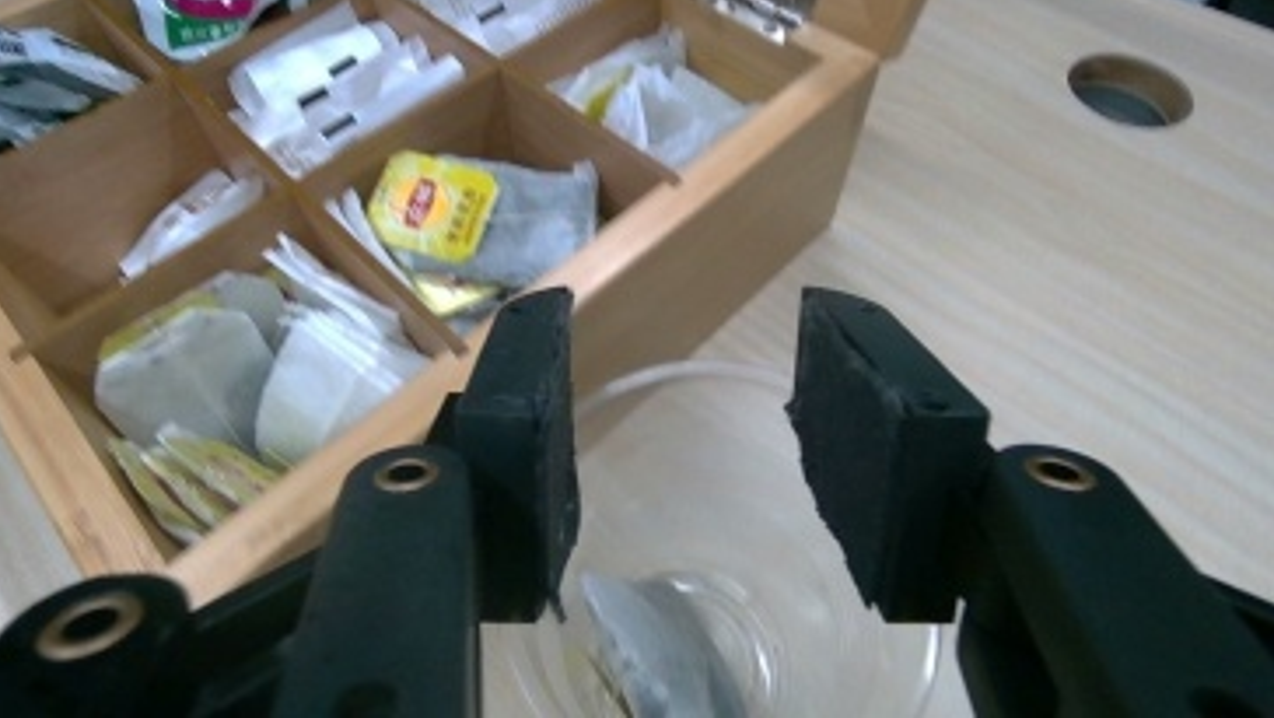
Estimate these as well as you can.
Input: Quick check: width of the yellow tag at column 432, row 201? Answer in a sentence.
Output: To grasp the yellow tag at column 432, row 201, the gripper must open about 3.2 centimeters.
